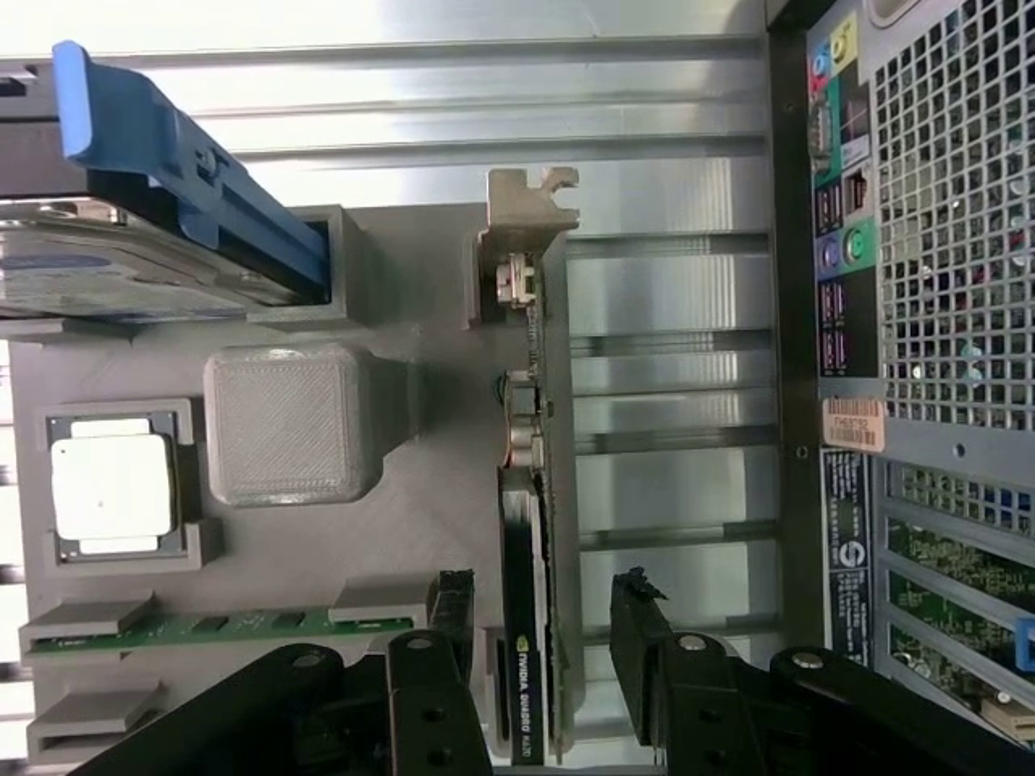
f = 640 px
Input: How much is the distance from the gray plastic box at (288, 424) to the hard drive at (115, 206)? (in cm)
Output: 4.5
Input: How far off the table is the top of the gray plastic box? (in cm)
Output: 14.3
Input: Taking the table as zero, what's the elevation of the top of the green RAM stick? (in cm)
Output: 2.1
